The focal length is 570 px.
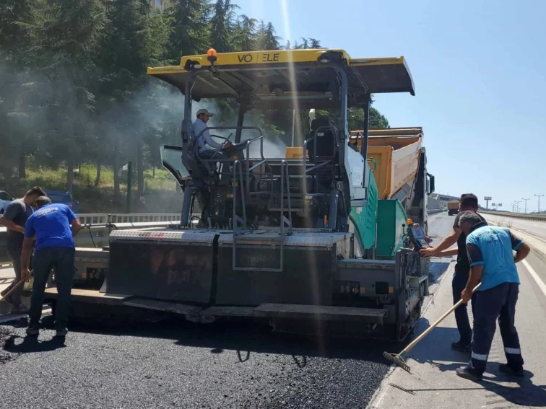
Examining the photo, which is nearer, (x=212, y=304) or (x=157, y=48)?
(x=212, y=304)

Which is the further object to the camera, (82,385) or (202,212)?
(202,212)

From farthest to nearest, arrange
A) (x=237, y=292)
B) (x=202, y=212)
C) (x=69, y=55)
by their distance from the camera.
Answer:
(x=69, y=55)
(x=202, y=212)
(x=237, y=292)

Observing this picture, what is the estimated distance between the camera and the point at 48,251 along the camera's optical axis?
5.55 meters

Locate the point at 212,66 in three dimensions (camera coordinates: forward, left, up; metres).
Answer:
(6.26, 0.67, 1.53)

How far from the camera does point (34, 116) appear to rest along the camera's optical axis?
72.8ft

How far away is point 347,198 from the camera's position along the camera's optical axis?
6156 mm

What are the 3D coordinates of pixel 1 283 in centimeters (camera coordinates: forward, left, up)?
(785, 377, -110)

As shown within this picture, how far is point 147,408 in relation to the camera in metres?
3.66

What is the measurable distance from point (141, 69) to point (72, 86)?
383 centimetres

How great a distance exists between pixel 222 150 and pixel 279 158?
0.81m

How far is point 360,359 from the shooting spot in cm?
496

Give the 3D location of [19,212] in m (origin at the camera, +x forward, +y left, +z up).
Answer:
(6.61, 2.96, -0.09)

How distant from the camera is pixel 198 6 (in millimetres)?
29264

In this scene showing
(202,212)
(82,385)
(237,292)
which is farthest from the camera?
(202,212)

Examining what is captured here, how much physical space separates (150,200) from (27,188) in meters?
6.16

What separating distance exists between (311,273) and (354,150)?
1.85 metres

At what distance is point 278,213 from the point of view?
254 inches

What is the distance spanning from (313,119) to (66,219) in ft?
9.83

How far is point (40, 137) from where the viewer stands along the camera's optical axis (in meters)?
22.2

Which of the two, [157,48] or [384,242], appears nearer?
[384,242]

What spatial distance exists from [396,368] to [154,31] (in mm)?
23289

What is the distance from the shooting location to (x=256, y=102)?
7.34 metres
